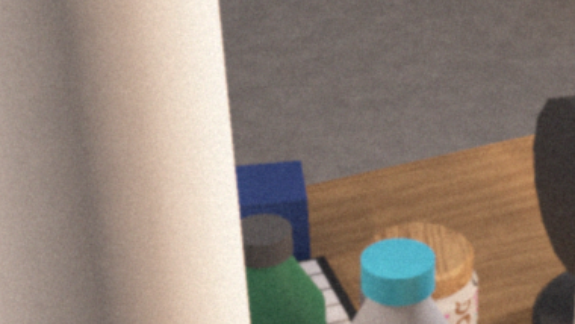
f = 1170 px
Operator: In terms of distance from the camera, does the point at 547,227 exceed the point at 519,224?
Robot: Nope.
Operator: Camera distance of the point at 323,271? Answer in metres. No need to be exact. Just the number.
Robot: 0.79
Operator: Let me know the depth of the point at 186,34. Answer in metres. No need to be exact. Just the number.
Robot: 0.26
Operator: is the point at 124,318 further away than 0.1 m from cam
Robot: Yep.
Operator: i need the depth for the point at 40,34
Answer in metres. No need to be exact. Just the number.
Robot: 0.25
